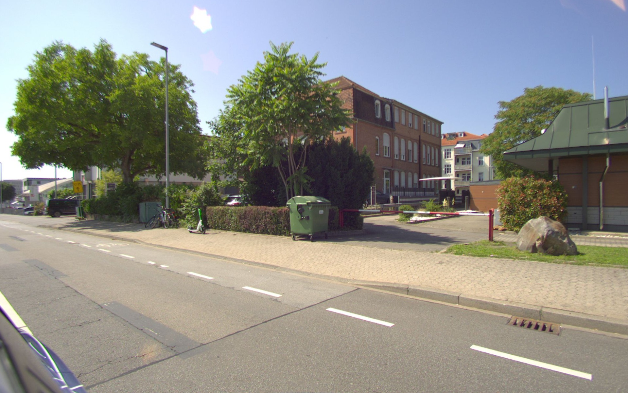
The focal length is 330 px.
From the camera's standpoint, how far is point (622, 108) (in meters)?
12.8

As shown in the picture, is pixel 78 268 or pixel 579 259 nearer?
pixel 579 259

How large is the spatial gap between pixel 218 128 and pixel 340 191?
654 cm

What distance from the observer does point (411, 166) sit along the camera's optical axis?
45.0m

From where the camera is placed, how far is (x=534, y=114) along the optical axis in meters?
39.2

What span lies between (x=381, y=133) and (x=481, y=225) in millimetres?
22085

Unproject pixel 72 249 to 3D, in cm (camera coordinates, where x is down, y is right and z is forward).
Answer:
(180, -810, 1118)

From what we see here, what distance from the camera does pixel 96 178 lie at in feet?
130

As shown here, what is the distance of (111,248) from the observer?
11310 millimetres

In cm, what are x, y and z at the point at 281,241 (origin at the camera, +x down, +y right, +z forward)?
(149, -91, 1081)

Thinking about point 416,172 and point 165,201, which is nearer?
point 165,201

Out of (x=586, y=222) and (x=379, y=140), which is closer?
(x=586, y=222)

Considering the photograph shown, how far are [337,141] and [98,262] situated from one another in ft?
30.1

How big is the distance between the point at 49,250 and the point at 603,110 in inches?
842

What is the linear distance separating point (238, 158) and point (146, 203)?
8444 mm

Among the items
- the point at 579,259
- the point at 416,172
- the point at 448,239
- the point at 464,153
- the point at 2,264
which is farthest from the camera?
the point at 464,153

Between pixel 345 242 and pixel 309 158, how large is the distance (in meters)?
4.76

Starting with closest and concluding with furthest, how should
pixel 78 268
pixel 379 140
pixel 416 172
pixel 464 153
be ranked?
pixel 78 268 → pixel 379 140 → pixel 416 172 → pixel 464 153

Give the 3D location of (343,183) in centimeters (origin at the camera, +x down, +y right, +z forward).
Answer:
(-48, 140, 1333)

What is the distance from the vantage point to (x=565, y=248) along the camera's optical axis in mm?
6854

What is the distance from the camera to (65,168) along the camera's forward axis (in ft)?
80.8

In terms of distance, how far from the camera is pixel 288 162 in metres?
15.2

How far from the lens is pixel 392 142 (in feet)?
133
